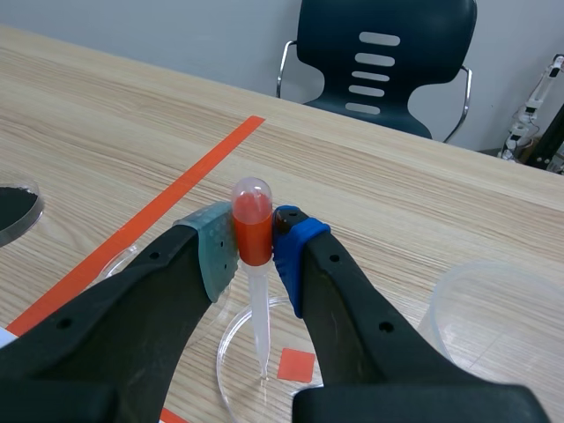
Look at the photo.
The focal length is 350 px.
(1) What is the depth value of the pipette located at 254,225? In inches, please.
Solution: 4.4in
(2) What is the depth value of the spot at 16,40? In inches, please.
Solution: 21.9in
(3) What is the depth value of the spot at 419,89? In inches, please.
Solution: 46.0in
(4) What is the depth value of the spot at 258,229? In inches, please.
Solution: 4.5in
(5) What is the depth value of the spot at 221,209? In inches, please.
Solution: 4.5in
